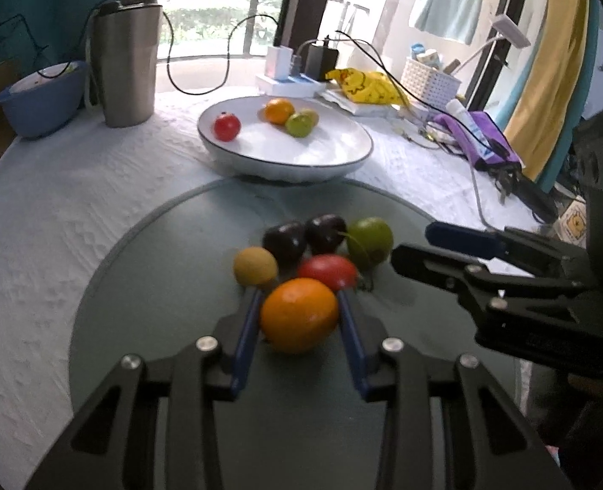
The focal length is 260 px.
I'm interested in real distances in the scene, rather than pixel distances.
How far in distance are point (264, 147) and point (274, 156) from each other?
0.020 m

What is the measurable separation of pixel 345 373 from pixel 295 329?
4.9 centimetres

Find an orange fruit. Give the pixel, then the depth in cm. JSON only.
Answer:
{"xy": [299, 315], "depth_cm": 10.2}

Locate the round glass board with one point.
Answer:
(164, 297)

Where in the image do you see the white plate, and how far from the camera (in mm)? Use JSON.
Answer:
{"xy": [333, 151], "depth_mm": 261}

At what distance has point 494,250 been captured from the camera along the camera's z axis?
138 millimetres

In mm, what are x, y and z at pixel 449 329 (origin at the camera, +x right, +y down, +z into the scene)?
(102, 60, 152)

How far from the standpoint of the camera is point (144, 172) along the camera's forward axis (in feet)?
0.637

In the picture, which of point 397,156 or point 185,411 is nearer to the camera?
point 185,411

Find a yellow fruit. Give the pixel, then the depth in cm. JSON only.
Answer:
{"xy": [255, 266], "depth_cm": 13.4}

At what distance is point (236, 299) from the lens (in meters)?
0.140

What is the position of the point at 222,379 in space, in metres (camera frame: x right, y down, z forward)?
(-0.023, 0.041, 0.068)

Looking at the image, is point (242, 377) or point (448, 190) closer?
point (242, 377)

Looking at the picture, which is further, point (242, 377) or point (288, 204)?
point (288, 204)

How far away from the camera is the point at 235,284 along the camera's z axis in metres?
0.146

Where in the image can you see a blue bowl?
(43, 98)

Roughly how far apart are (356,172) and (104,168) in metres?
0.253

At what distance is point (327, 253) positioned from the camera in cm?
16.1

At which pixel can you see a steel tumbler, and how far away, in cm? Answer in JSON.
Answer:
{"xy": [126, 64], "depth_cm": 18.1}

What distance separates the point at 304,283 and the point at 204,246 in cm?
8.0

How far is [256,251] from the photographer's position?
13.9 centimetres

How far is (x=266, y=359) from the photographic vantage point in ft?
0.403

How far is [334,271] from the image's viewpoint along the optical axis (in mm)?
133
